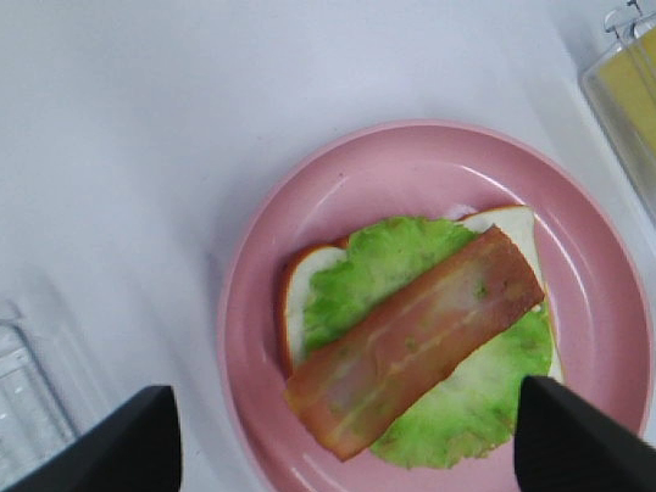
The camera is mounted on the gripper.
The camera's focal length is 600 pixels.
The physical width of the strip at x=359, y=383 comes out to 4 centimeters.
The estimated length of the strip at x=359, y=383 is 12 centimeters.
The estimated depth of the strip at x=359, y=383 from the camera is 26 centimeters.
